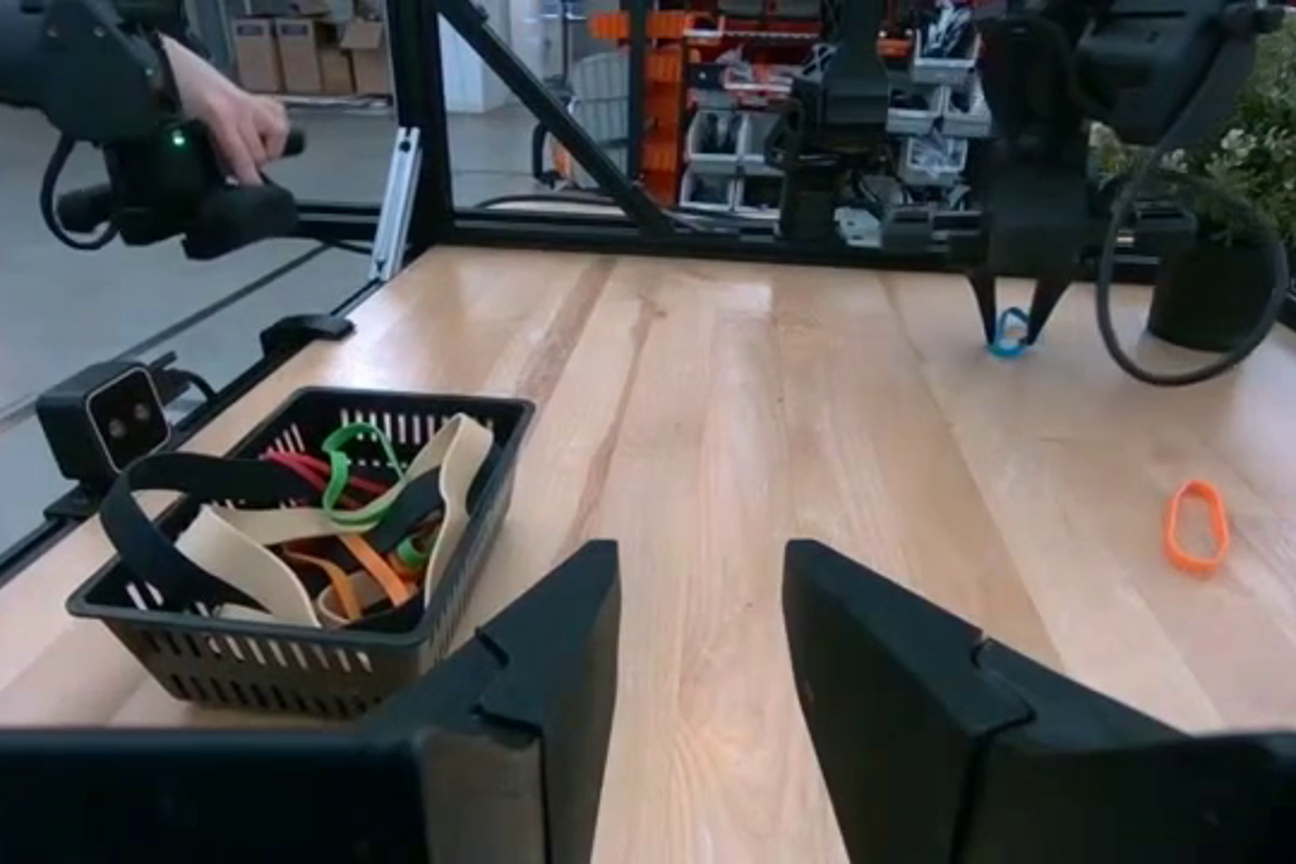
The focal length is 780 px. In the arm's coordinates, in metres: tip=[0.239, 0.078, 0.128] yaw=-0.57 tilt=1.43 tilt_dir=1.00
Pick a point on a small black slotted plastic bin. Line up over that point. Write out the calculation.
Small black slotted plastic bin: at (226, 663)
Spot straight below the gripper: below the image
Gap right in the image ≈ -0.135 m
Gap up in the image ≈ 0.092 m
Image right, in the arm's axes = (cos(yaw), sin(yaw)) = (cos(-0.57), sin(-0.57)) = (0.842, -0.540)
Image up, in the arm's axes = (-sin(yaw), cos(yaw)) = (0.540, 0.842)
Move = gap right × image right + gap up × image up = -0.135 × (0.842, -0.540) + 0.092 × (0.540, 0.842) = (-0.064, 0.150) m
Target = tip + move = (0.239, 0.078) + (-0.064, 0.150) = (0.175, 0.228) m
Distance to move = √((-0.064)² + 0.150²) = 0.163 m
Already lined up (within 0.02 m)? 0.163 ≥ 0.02, so no
